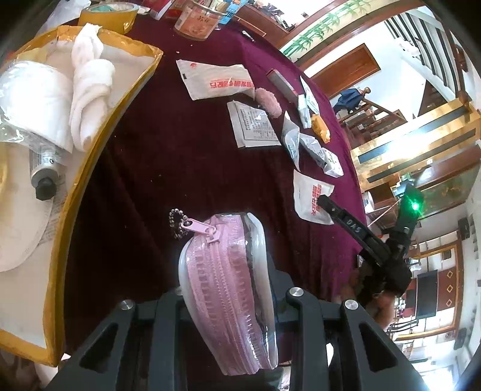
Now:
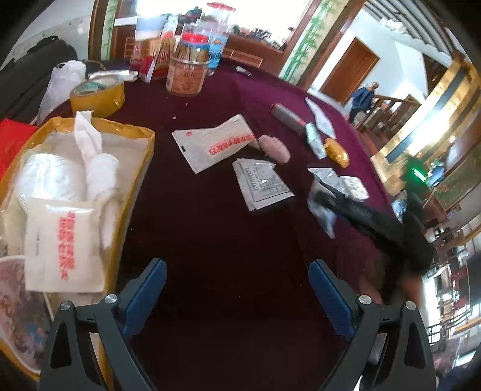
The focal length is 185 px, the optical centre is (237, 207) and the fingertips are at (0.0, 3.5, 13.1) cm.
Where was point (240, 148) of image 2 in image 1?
[238, 91]
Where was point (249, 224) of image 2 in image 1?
[236, 159]
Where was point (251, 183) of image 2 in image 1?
[244, 122]
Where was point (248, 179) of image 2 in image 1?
[242, 119]
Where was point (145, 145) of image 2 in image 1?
[149, 62]
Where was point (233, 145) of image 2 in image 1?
[233, 86]
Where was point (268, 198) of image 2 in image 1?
[258, 140]
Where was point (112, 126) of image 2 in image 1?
[119, 40]
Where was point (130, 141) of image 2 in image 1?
[134, 58]
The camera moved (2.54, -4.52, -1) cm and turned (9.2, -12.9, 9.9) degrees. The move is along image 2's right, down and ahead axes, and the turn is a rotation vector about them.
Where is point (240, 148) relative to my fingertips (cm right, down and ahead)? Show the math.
Match in image 1: (238, 91)
Lens distortion: too large to triangulate
Depth ~ 26.2 cm
Right of the camera ~ 0.5 cm
Down from the camera ~ -8.7 cm
Offset = (right, down, depth) - fingertips = (0.5, -8.7, 26.2) - (0.0, 3.5, 13.1) = (0.5, -12.2, 13.1) cm
Is that point where the fingertips would close? no
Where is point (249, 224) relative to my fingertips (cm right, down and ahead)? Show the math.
Match in image 1: (236, 159)
Lens distortion: small
With the camera's turn undone = (236, 159) rotated by (-9.2, 12.9, -9.9) degrees = (272, 186)
Parallax in y = 186 - 224 = -38 px
Pixels from centre = 186 - 207 = -21 px
Depth = (focal length * move down - pixels from centre * move ahead) / parallax = (185 * (-4.52) - (-21) * (-1)) / (-38) = (-836.2 - 21) / (-38) = -857.2 / (-38) = 22.6 cm
Right of the camera = (x - centre x) * depth / focal length = (249 - 237) * 22.6 / 185 = 1.5 cm
Down from the camera = (y - centre y) * depth / focal length = (224 - 207) * 22.6 / 185 = 2.1 cm
Offset = (right, down, depth) - fingertips = (1.5, 2.1, 22.6) - (0.0, 3.5, 13.1) = (1.5, -1.4, 9.5) cm
Is that point where the fingertips would close? no
